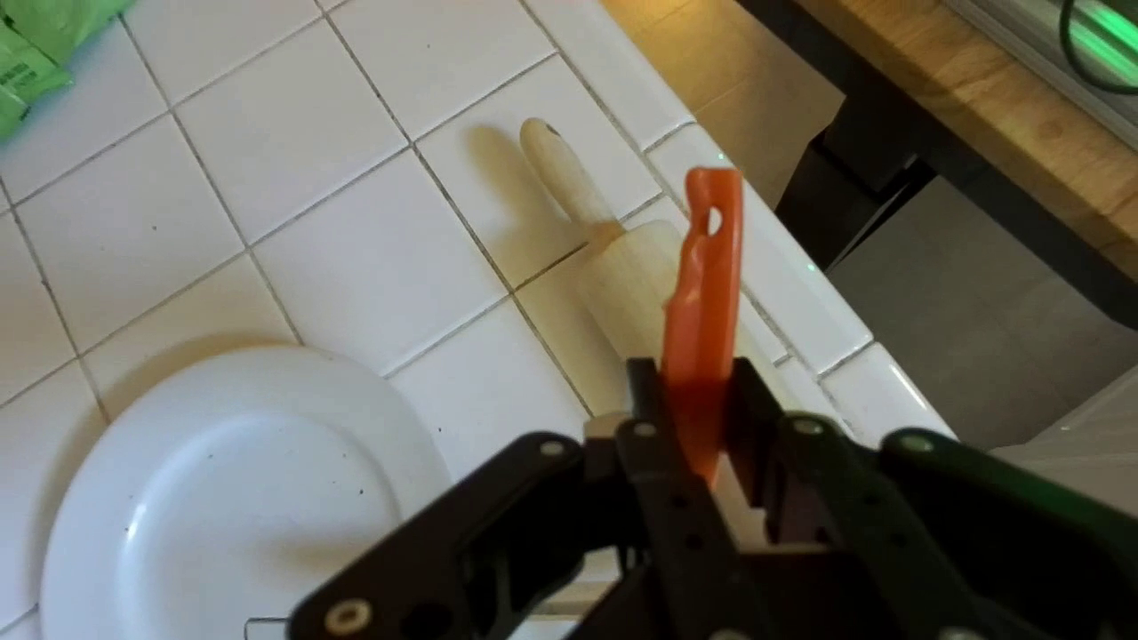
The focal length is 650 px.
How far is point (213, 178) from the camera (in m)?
0.395
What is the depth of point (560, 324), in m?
0.352
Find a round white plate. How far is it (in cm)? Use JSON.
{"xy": [267, 463], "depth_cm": 33.8}
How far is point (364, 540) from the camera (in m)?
0.324
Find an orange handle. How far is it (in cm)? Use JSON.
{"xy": [701, 318], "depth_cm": 16.0}
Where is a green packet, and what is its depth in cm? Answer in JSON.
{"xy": [33, 76], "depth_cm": 40.5}
